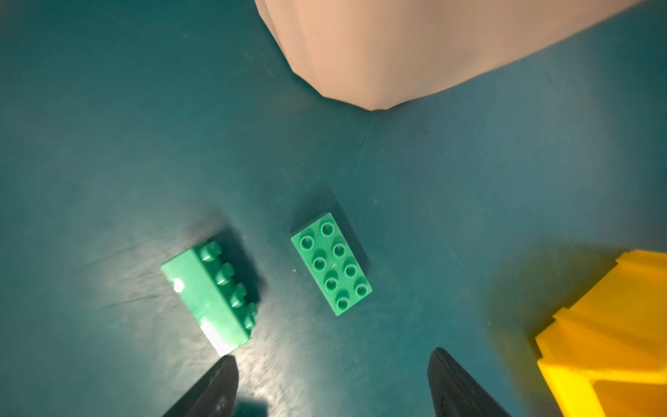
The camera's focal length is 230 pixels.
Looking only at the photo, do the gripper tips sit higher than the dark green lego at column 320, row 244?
No.
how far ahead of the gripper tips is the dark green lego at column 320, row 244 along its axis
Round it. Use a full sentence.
The approach depth from the fingertips to the dark green lego at column 320, row 244 is about 3 in.
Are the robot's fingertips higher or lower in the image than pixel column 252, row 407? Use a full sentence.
The robot's fingertips are higher in the image.
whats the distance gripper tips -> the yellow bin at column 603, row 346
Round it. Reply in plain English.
Straight-line range from the fingertips to the yellow bin at column 603, row 346: 10 in.
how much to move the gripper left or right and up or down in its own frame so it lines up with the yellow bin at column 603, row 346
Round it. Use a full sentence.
Aligning the claw with the yellow bin at column 603, row 346 in the tool frame takes 9 in to the right and 3 in down.
